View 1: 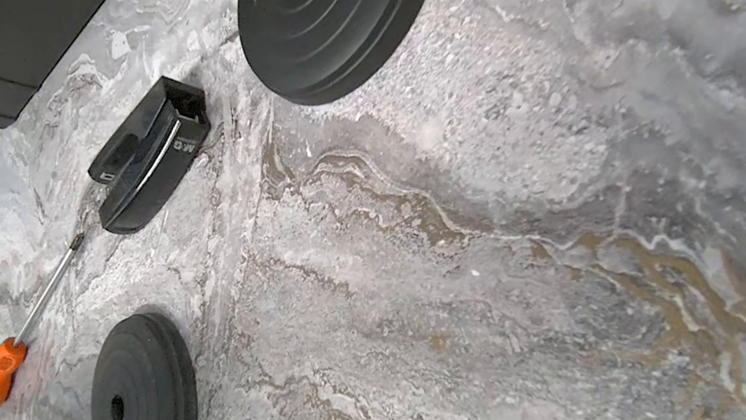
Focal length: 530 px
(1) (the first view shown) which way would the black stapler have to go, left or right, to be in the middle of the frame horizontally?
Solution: right
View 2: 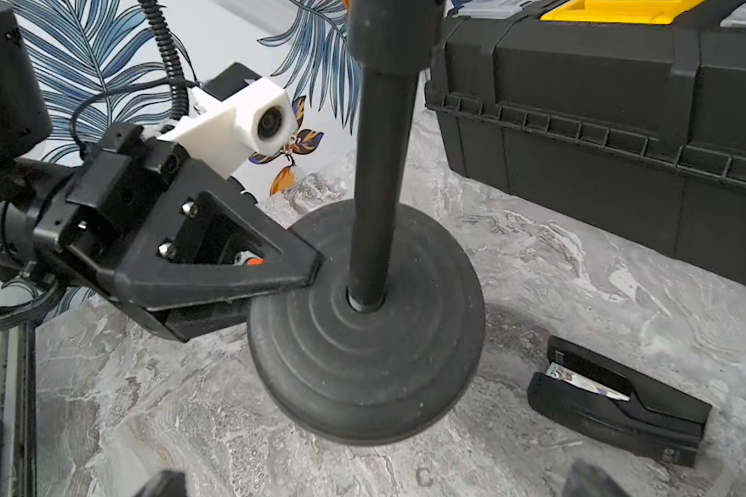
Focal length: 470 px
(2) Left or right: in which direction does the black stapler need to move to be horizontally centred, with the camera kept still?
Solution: left
